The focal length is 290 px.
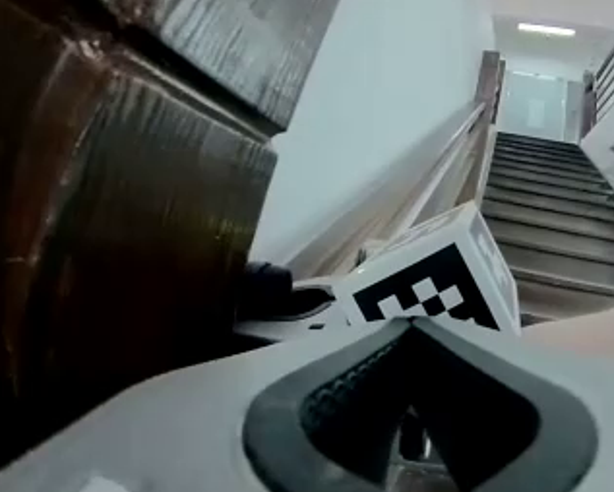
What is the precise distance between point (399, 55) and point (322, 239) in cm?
42.9

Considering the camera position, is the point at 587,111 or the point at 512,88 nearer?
the point at 587,111

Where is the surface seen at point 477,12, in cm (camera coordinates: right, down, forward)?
(85.5, -129.8, 108.8)

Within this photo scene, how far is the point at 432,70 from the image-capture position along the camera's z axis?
0.72 m

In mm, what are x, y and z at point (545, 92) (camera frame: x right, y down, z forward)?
(4949, -3239, 4219)

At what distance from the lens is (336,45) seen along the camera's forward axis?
1.114ft

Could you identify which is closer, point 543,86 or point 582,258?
point 582,258

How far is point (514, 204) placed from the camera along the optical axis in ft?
5.64

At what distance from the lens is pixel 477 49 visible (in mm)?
1369

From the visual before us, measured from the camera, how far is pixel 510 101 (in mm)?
4670

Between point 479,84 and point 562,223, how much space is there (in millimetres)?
1234

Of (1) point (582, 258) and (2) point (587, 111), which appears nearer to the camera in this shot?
(1) point (582, 258)

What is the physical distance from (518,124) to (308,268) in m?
6.45

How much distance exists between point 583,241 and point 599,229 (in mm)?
253

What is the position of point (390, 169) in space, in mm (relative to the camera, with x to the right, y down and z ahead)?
(176, -166, 609)

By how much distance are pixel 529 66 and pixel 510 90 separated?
87.5 cm

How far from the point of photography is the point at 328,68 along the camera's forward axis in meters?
0.35

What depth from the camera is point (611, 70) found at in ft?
5.79

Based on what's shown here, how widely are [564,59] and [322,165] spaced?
7.20m

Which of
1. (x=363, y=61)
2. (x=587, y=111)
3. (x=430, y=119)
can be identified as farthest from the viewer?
(x=587, y=111)

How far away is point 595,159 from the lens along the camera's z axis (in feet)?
6.92

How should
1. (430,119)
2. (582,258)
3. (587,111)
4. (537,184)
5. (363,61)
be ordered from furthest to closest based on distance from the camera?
(587,111), (537,184), (582,258), (430,119), (363,61)

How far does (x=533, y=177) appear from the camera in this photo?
201.7cm
